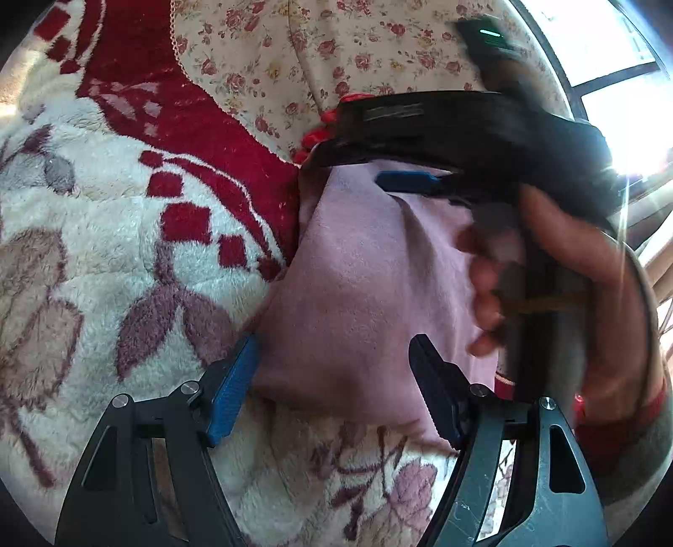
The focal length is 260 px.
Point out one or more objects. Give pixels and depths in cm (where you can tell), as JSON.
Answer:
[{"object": "floral sheet", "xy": [320, 55], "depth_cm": 25.2}, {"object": "pink garment", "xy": [362, 286], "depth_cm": 14.7}, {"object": "fleece blanket", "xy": [105, 261]}]

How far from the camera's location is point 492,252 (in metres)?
0.10

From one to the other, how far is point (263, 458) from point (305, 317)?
0.07 metres

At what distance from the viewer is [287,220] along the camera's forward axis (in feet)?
0.63

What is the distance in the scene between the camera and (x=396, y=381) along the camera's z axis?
14.2cm

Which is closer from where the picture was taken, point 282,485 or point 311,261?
point 282,485

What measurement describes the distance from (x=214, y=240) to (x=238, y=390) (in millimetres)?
82

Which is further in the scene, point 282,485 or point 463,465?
point 282,485

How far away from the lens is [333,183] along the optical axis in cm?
17.7

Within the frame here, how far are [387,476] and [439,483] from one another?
11.1 centimetres

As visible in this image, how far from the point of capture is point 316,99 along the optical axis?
0.28 metres

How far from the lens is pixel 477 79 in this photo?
281 millimetres

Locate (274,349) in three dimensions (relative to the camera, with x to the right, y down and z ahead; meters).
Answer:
(-0.028, 0.035, 0.118)

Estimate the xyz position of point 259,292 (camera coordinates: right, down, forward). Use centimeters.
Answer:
(-4.2, 1.0, 14.5)

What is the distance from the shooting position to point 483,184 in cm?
8.3

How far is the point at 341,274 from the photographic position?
0.14m

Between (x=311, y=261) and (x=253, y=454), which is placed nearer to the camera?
(x=253, y=454)

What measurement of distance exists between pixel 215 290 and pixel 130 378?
0.06 metres
